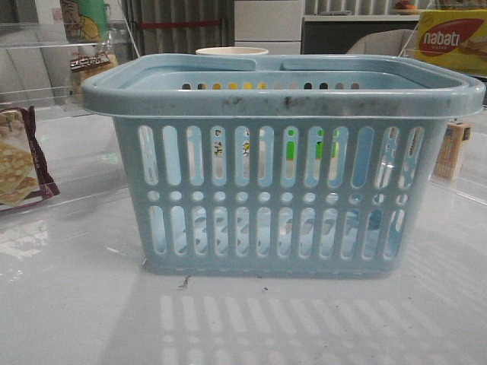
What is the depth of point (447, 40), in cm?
59.8
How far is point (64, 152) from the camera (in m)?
0.680
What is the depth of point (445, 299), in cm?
33.2
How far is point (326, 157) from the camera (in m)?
0.297
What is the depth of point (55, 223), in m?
0.455
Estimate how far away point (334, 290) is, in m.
0.344
